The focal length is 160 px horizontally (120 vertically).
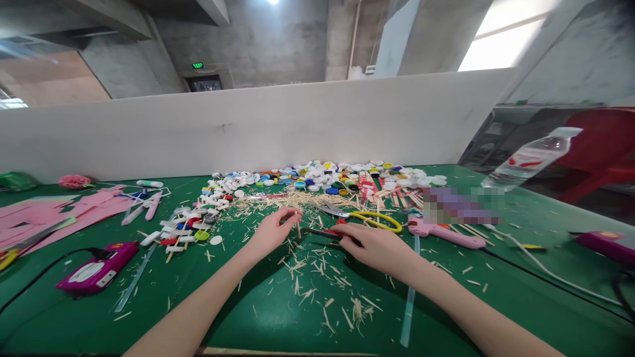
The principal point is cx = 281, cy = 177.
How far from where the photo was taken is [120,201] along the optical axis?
54.6 cm

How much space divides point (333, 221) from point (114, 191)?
815 millimetres

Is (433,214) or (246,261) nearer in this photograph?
(246,261)

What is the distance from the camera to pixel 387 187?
0.496 metres

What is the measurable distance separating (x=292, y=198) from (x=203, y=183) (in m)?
0.410

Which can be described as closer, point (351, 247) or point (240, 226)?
point (351, 247)

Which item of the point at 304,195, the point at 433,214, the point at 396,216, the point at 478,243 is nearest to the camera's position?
the point at 478,243

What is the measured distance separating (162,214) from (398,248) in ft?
1.927

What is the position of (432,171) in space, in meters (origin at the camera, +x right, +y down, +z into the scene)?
(0.598, -0.033, 0.617)

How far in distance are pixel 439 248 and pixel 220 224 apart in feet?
1.572

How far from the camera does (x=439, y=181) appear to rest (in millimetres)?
512

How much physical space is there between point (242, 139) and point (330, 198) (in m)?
0.423

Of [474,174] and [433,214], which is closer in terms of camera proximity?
[474,174]

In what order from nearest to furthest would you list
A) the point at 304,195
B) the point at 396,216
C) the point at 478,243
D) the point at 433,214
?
the point at 478,243 → the point at 396,216 → the point at 304,195 → the point at 433,214

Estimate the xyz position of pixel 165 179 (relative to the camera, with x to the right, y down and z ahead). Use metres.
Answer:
(-0.524, 0.009, 0.702)

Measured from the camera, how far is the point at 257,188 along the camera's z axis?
572 mm

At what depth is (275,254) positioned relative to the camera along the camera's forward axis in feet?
1.025

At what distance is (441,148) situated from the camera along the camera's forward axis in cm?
60.7

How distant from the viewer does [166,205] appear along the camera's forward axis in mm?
518

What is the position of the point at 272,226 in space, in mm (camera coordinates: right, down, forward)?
(-17, 119, 288)

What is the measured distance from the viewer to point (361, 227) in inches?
10.22

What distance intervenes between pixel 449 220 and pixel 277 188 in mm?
670

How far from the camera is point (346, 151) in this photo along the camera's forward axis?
0.633 meters
